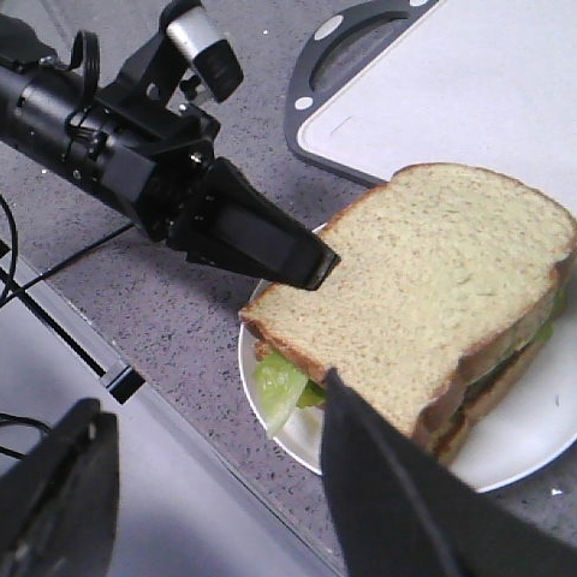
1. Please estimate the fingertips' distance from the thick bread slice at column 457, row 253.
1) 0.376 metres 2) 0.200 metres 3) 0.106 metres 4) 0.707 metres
2
